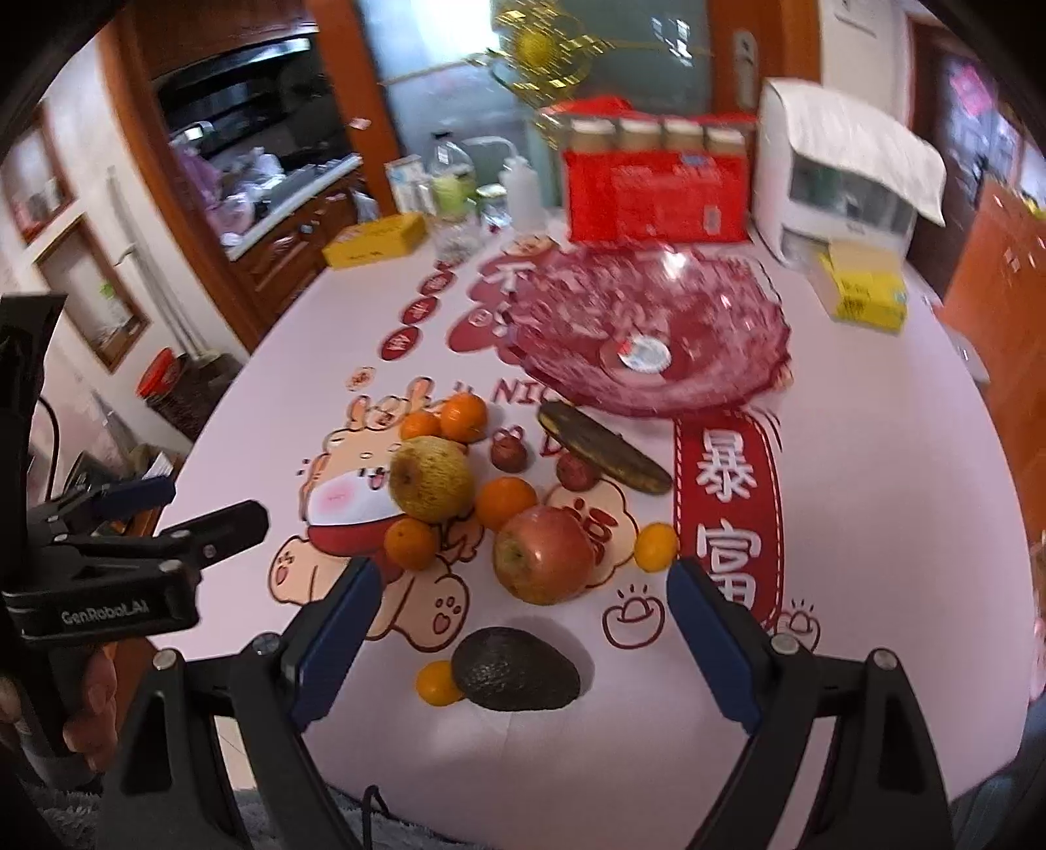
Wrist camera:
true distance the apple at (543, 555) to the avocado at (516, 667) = 71 millimetres
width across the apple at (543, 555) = 65 millimetres
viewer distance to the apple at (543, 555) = 240 millimetres
